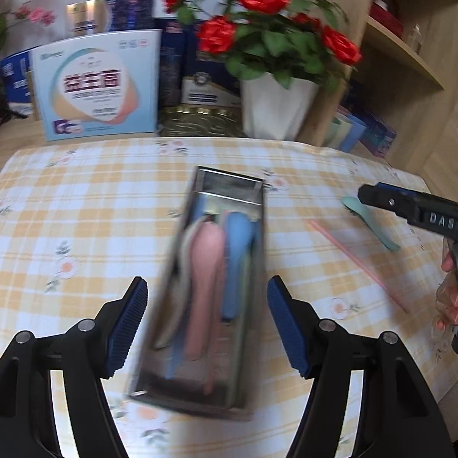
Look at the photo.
In reality, the metal tray is 9 cm wide.
The photo places the mint green spoon at a depth of 34 cm.
The camera depth at the checked yellow tablecloth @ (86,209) is 29 cm.
The distance from the camera to the metal tray is 19 cm.
